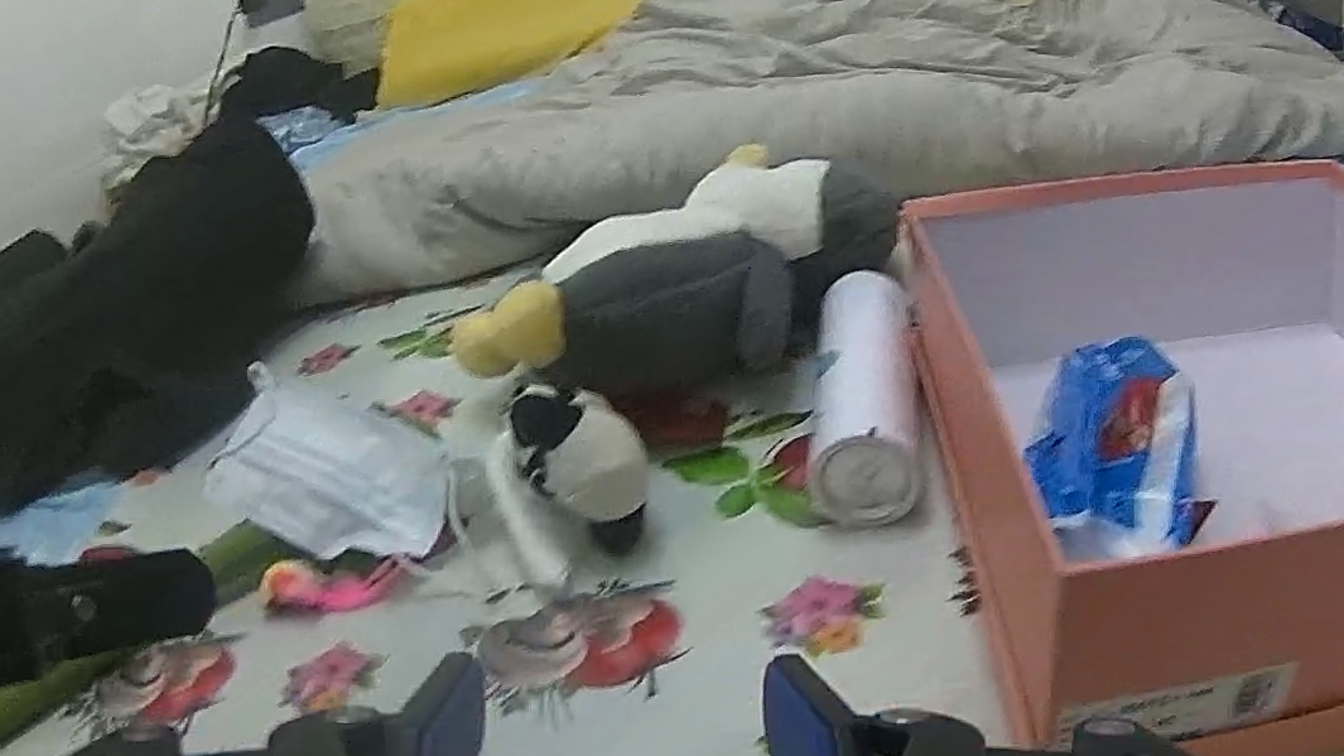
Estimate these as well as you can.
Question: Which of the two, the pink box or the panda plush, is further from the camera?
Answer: panda plush

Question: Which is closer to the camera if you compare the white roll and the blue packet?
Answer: blue packet

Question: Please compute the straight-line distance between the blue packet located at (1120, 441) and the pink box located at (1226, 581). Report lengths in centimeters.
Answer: 17.1

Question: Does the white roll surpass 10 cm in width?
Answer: No.

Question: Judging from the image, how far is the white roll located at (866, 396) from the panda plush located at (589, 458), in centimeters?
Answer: 14.7

